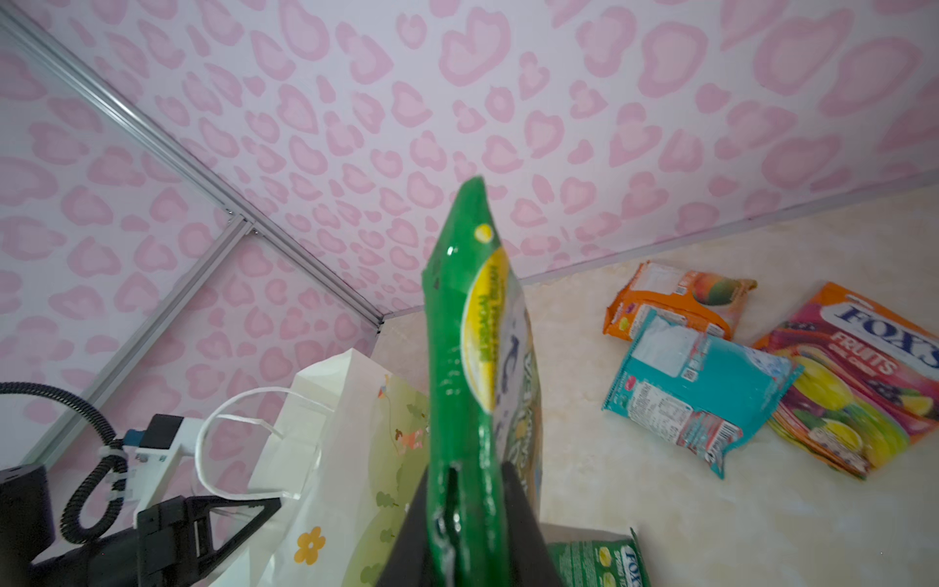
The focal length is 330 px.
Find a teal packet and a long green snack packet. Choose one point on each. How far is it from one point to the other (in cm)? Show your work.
Teal packet: at (699, 388), depth ≈ 35.6 cm
Long green snack packet: at (484, 370), depth ≈ 6.8 cm
Difference across the image ≈ 26.1 cm
Depth difference = 35.6 - 6.8 = 28.8 cm
Straight-line distance = sqrt(difference across the image^2 + depth difference^2) = sqrt(26.1^2 + 28.8^2) = 38.9 cm
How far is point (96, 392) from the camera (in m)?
0.51
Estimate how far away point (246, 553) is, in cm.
30.7
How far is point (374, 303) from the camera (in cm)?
93.1
